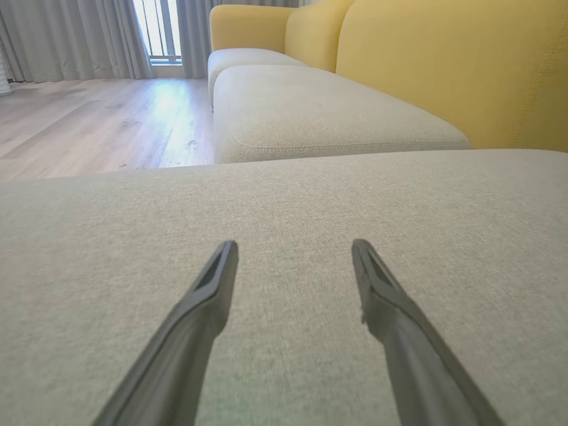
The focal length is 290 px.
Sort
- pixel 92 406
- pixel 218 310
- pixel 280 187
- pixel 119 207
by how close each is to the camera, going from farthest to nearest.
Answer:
pixel 280 187, pixel 119 207, pixel 92 406, pixel 218 310

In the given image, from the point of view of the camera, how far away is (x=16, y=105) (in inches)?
83.64

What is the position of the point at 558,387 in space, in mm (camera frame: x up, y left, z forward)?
(-85, -134, 126)

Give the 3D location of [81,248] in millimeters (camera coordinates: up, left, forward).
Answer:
(-25, 141, 202)

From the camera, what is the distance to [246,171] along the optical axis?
33.5 centimetres

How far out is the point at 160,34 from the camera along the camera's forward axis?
3.155 metres

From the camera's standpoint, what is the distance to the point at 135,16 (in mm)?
2926

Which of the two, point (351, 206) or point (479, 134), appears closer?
point (351, 206)

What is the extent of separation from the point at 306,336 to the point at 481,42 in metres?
0.807

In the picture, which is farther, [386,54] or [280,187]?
[386,54]

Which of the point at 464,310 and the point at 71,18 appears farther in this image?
the point at 71,18

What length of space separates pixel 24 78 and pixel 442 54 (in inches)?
151.76

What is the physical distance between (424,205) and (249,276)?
0.172 meters

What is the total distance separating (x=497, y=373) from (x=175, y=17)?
12.600ft

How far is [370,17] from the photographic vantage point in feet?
3.759

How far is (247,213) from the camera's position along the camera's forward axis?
0.241 m

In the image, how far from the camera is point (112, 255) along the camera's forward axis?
0.197m

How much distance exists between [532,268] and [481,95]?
0.622m

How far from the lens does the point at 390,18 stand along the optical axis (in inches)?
39.61

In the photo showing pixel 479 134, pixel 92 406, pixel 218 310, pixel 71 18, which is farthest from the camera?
pixel 71 18

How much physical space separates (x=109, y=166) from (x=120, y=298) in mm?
1291

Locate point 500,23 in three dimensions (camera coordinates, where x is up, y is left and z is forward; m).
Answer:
(0.406, -0.464, 0.598)

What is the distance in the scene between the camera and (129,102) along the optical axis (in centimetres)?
223.2
